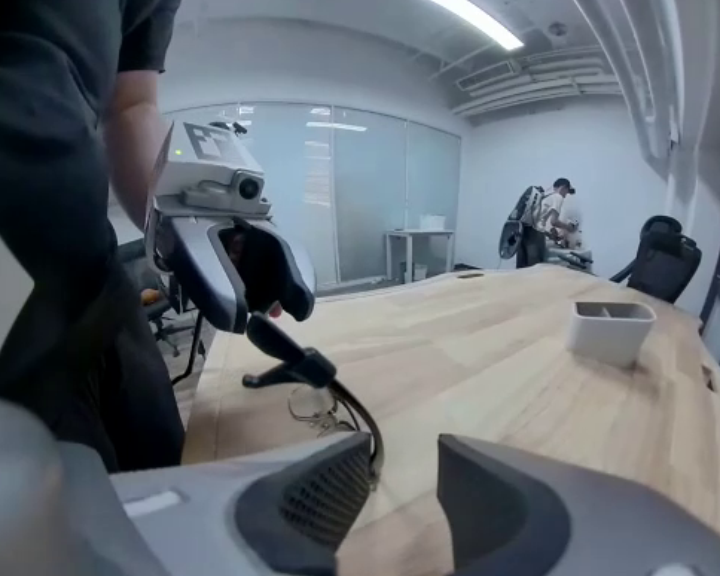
Input: Depth estimate for the point at x=378, y=259, please. Give it in centimetres.
Output: 365 centimetres
Input: The person near x=560, y=219 — depth? Give it in centimetres.
Output: 247 centimetres
Input: How far is the person near x=560, y=219 from the point at x=378, y=259? Give it in centimetres.
Output: 288 centimetres
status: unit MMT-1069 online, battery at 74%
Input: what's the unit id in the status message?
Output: the unit id is MMT-1069.
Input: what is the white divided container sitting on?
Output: it's sitting on the light wooden table.
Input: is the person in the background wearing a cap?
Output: yes, a dark cap
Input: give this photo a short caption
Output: grippers over a wooden table
